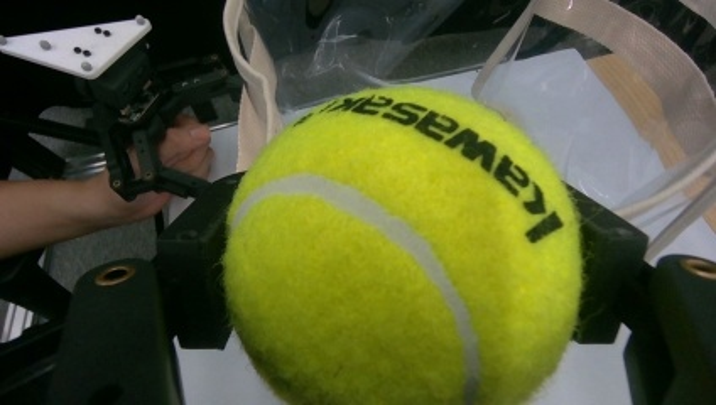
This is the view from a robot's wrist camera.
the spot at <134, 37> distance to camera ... 26 cm.
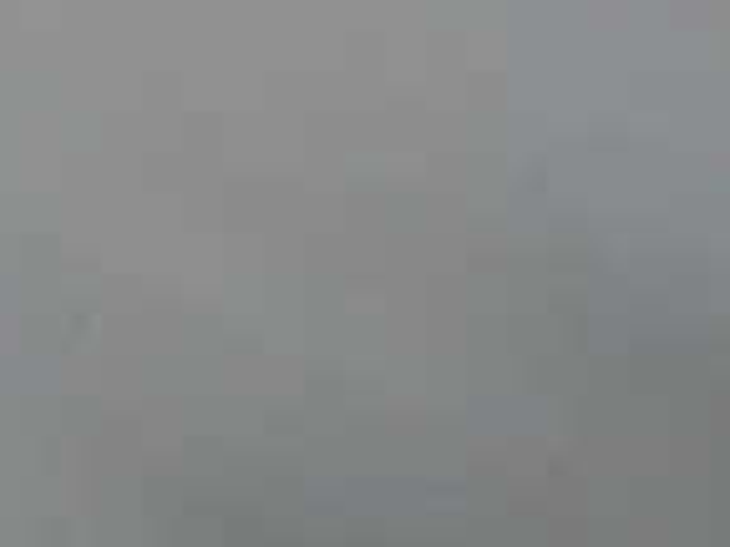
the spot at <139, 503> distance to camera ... 15 cm.
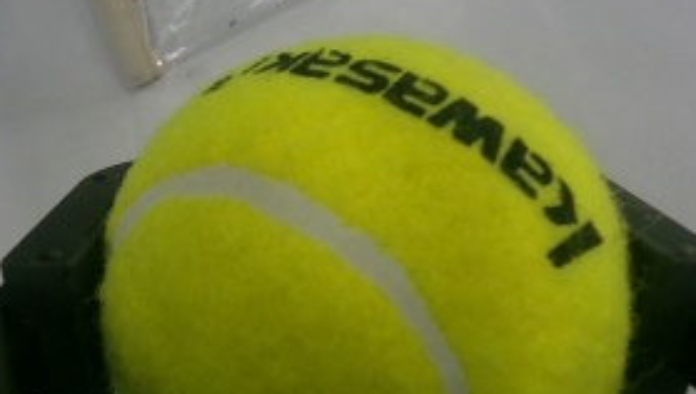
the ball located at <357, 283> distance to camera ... 5 cm.
